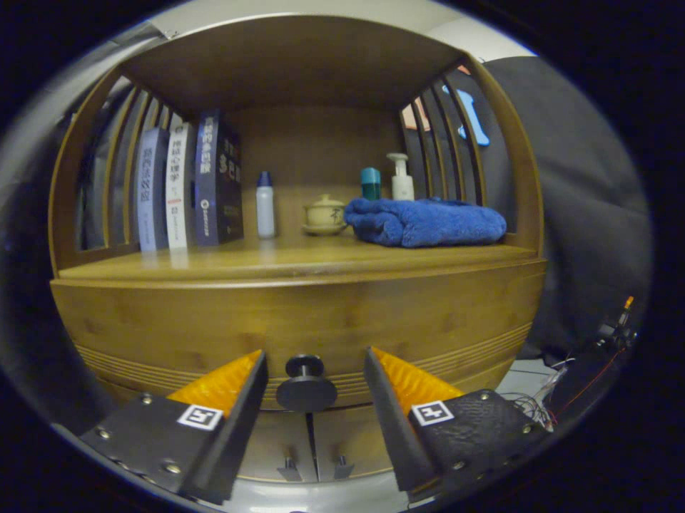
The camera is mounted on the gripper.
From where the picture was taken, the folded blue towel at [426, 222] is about 21.8 centimetres away.
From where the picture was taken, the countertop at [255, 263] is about 15.5 centimetres away.
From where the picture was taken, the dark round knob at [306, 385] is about 11.3 centimetres away.
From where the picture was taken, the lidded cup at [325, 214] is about 40.0 centimetres away.
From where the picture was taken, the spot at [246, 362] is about 12.0 centimetres away.
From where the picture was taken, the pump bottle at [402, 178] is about 44.0 centimetres away.
